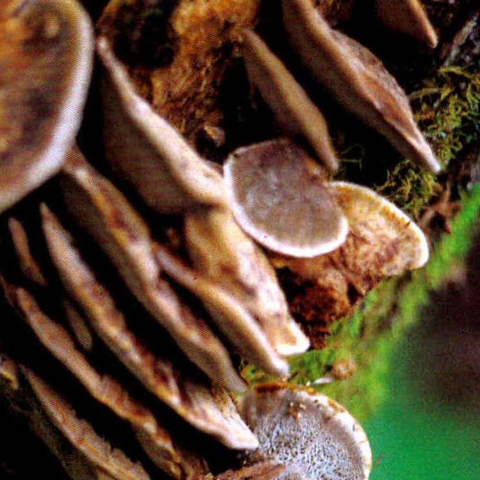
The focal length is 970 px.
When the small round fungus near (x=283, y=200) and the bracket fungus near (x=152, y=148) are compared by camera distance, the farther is the small round fungus.
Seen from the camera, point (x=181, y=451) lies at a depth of two hundred eighty millimetres.
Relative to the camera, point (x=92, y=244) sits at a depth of two hundred forty-four millimetres.
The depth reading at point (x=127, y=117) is two hundred twenty-four millimetres.
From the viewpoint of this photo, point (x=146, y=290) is two hundred thirty-four millimetres away.
